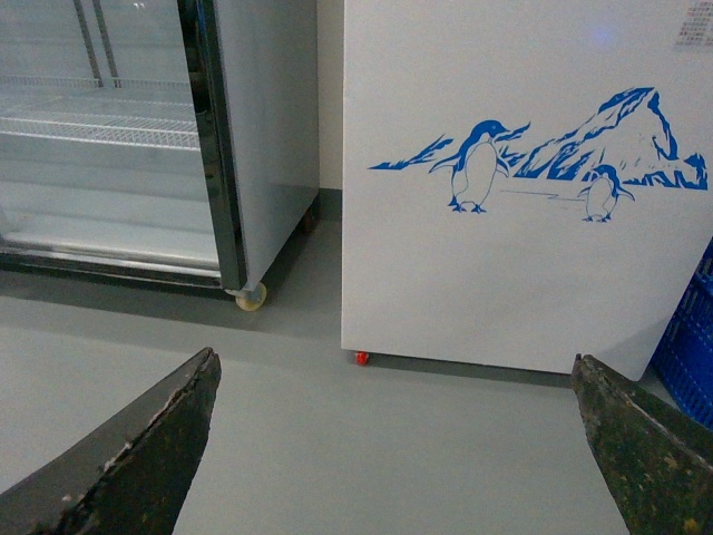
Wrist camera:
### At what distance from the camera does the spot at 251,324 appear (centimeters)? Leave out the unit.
90.9

